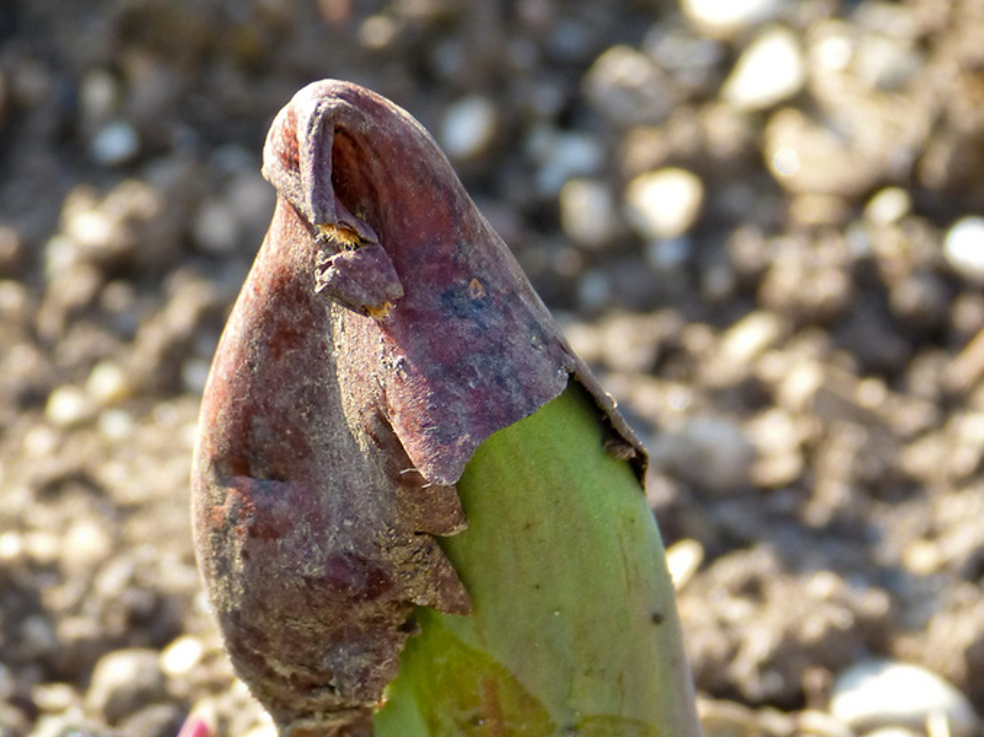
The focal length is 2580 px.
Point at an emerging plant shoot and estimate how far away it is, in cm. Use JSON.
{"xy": [478, 692], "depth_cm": 19.8}
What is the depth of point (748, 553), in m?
0.319
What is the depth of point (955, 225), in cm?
36.9
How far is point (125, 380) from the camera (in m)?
0.348
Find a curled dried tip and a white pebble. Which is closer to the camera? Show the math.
Curled dried tip: at (356, 418), depth ≈ 18.7 cm
White pebble: at (899, 700), depth ≈ 29.4 cm
Depths: 18.7 < 29.4
Closer: curled dried tip
